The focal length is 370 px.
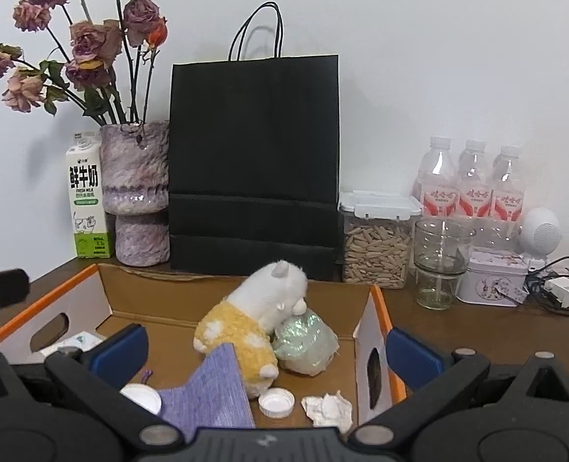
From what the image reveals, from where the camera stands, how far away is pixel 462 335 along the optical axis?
0.396 metres

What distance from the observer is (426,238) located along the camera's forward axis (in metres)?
0.488

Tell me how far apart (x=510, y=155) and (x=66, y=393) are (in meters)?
0.621

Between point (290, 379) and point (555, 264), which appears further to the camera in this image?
point (555, 264)

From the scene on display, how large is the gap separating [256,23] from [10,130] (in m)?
0.660

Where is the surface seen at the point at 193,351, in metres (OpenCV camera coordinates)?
(-0.095, 0.127, 0.364)

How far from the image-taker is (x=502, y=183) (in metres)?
0.510

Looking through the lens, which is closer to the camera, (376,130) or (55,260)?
(376,130)

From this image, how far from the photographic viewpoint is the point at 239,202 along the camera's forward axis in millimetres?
521

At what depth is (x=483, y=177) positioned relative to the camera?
0.528m

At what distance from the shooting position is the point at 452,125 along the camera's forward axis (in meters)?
0.537

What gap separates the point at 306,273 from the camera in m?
0.526

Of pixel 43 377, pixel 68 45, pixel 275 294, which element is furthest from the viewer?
pixel 68 45

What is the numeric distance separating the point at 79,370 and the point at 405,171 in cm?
57.6

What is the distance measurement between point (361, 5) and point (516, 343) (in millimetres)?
544

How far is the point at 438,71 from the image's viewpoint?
51.7cm

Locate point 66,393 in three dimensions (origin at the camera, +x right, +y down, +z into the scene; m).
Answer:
(-0.049, 0.037, 0.066)
